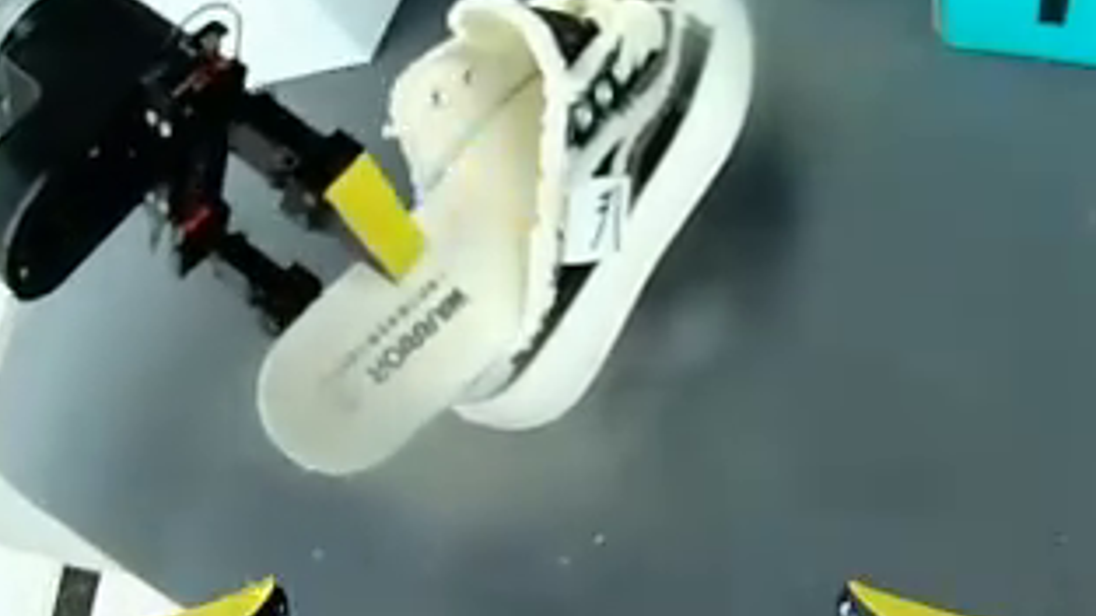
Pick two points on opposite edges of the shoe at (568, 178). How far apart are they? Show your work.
Physical span ≈ 13.9 cm
Edges: (400, 77), (670, 239)
Span in the image = √((670 - 400)² + (239 - 77)²) = 315 px
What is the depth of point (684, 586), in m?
0.274
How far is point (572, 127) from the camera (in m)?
0.268
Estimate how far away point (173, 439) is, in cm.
42.4
